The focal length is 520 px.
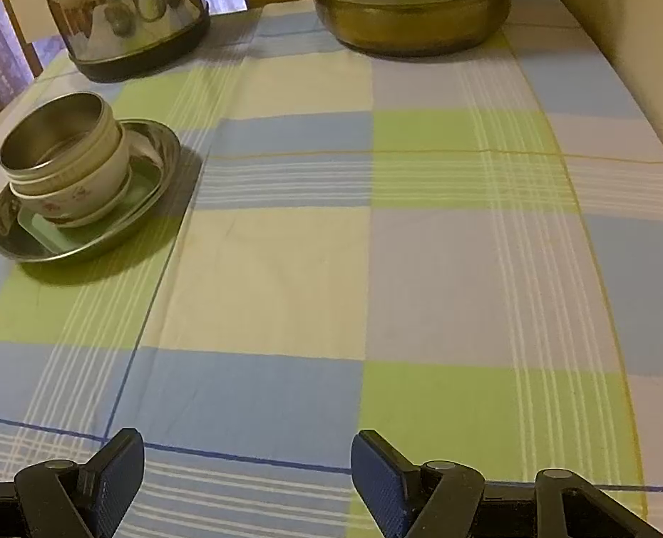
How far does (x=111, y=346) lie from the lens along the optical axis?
379mm

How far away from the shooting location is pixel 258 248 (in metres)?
0.424

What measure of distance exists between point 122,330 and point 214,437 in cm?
12.9

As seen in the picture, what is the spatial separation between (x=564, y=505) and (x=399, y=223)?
34.6cm

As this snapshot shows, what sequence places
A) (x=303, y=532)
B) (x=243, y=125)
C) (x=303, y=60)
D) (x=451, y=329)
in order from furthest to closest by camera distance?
(x=303, y=60) > (x=243, y=125) > (x=451, y=329) > (x=303, y=532)

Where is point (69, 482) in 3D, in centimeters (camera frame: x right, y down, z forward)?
(-4.8, 3.9, 8.4)

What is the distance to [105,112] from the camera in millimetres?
425

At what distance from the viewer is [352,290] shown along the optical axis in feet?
1.248

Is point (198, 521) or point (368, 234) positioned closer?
point (198, 521)

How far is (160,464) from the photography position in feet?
1.009

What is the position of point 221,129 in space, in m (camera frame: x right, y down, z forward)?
(-0.115, -0.152, 0.553)

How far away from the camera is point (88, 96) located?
451 millimetres

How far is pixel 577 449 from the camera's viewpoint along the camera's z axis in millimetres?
278

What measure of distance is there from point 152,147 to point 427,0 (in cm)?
33.7

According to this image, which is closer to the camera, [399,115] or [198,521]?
[198,521]

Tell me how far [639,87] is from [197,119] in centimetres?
50.4

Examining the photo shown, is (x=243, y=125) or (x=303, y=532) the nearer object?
(x=303, y=532)

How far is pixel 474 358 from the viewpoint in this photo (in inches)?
13.00

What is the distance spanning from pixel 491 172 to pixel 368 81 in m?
0.202

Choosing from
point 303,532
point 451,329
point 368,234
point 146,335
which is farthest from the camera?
point 368,234

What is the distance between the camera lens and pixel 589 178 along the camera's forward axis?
0.424 meters

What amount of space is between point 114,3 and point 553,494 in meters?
0.735

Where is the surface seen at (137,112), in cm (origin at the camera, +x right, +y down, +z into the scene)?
(-23.6, -20.1, 61.8)
